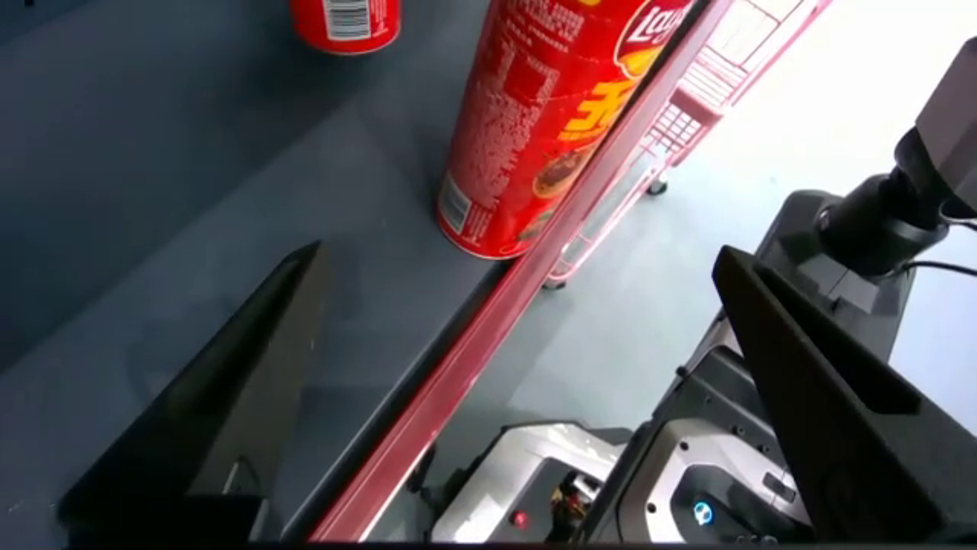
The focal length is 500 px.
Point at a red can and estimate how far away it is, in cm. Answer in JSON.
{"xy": [568, 51], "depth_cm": 17.4}
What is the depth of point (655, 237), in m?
1.52
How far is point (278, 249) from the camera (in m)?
0.27
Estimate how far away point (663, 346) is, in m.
1.40
